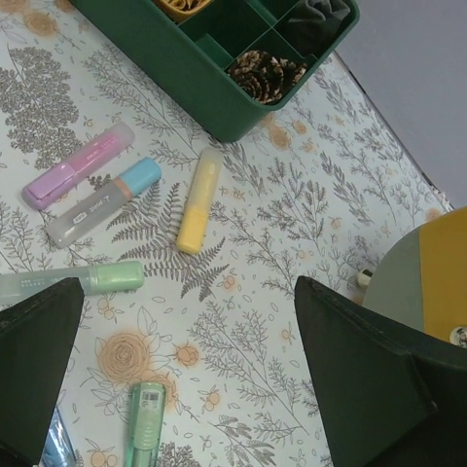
Question: To end up at the blue-capped marker at pixel (68, 228), should the small green case at pixel (187, 55) be nudged left or right?
Answer: Left.

Question: To reach the mint highlighter at pixel (148, 394), does the blue-capped marker at pixel (68, 228) need to go left or right, judging by the image?
Answer: Right.

Question: Moving the yellow highlighter at pixel (194, 226) horizontally to reach the blue-capped marker at pixel (68, 228): right or left?
Answer: Left.

Question: I need the image direction: is the yellow highlighter at pixel (194, 226) up or down from the mint highlighter at pixel (148, 394) in this shot?
Answer: Up.

